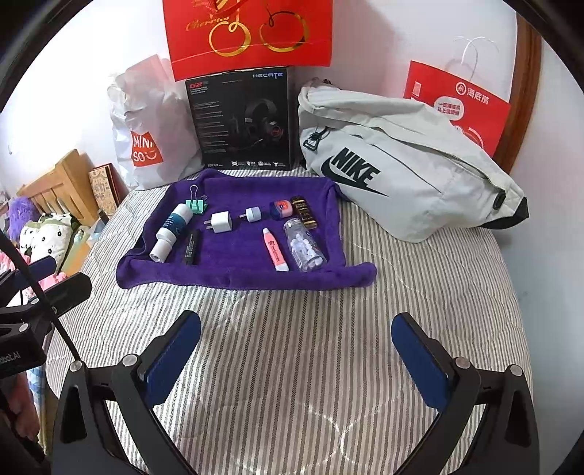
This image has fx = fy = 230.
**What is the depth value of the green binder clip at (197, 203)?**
about 0.385 m

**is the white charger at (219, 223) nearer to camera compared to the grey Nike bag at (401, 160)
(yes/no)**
no

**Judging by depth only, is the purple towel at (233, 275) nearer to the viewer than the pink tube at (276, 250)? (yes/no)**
yes

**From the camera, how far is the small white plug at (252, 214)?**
about 0.358 m

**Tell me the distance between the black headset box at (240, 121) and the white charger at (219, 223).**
about 0.221 m

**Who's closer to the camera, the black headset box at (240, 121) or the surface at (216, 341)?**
the surface at (216, 341)

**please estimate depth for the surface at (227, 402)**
about 0.204 m

